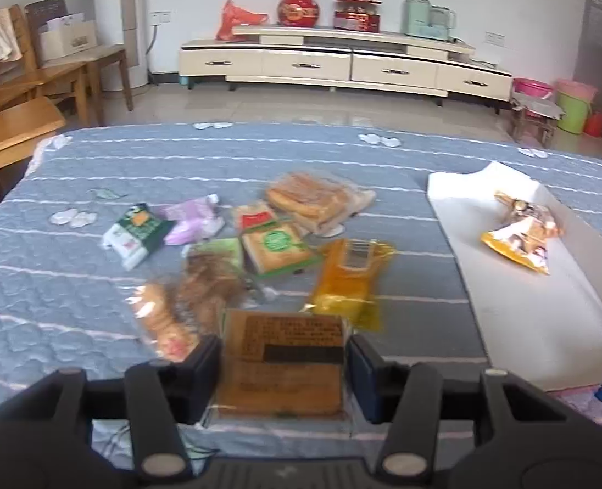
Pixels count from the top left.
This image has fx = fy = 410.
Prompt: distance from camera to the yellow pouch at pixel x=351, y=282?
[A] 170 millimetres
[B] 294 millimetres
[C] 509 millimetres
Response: B

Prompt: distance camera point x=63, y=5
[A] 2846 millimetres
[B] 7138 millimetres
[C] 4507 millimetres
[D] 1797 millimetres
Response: D

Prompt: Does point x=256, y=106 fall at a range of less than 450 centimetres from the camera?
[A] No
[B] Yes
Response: B

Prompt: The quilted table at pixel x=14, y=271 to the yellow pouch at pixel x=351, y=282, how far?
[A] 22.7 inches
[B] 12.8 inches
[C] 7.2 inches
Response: B

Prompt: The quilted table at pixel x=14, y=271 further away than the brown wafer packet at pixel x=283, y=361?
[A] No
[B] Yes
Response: B

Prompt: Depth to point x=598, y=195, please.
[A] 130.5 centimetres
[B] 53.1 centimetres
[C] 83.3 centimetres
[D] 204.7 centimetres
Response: B

